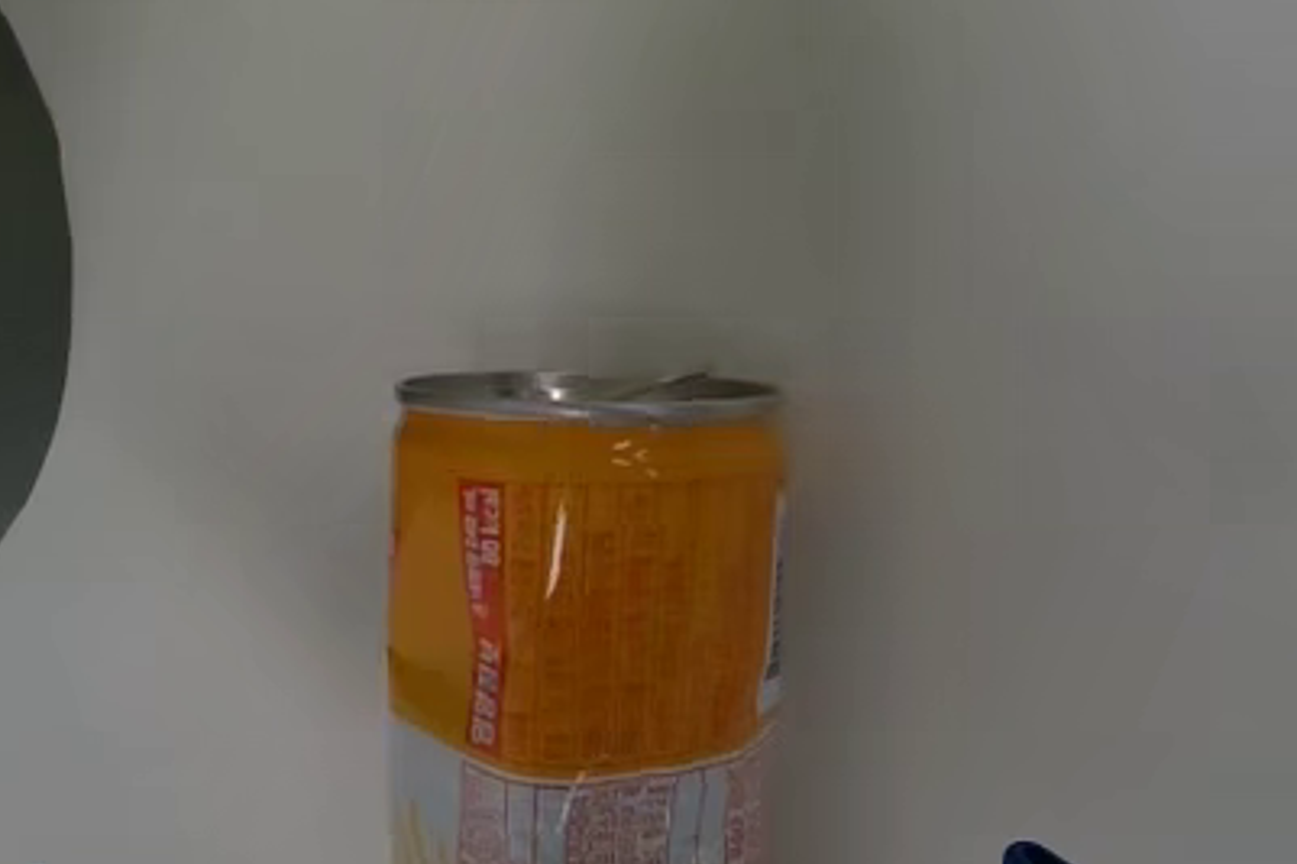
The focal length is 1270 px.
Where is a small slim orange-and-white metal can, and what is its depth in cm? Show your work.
Pixel: (583, 849)
Edges: (392, 851), (760, 863)
Size in the image = √((760 − 392)² + (863 − 851)²) = 368 px
Physical size ≈ 5.0 cm
Depth = focal length × physical size ÷ size in the image = 1270 × 5.0 ÷ 368 = 17.3 cm
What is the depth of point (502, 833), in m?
0.16
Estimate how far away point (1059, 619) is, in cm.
17.1
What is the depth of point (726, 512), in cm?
15.2
